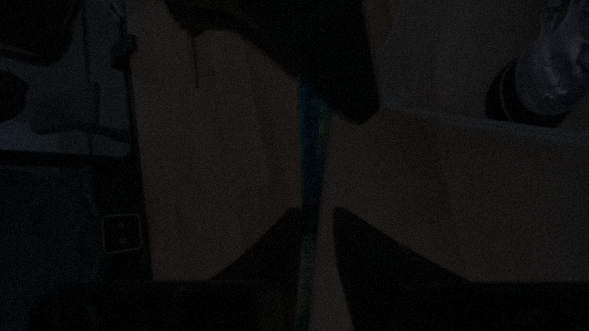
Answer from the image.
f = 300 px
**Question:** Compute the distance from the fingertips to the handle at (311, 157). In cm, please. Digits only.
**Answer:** 2.2

